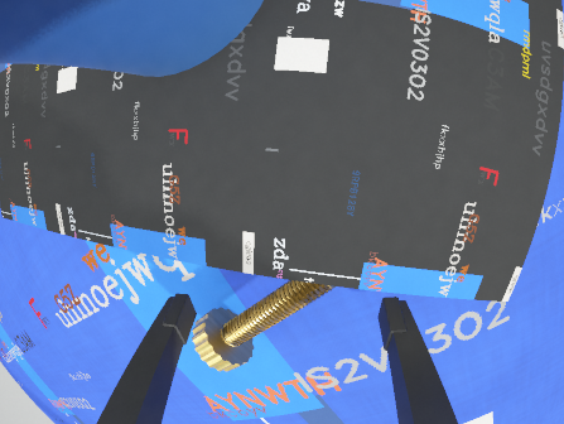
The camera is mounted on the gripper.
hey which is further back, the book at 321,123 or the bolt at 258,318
the bolt
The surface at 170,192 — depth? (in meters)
0.065 m
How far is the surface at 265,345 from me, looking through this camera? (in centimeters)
11.1 cm
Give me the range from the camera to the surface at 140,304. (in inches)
4.7 in
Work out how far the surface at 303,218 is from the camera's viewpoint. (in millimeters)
61 mm
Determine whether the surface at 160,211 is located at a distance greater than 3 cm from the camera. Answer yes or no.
yes
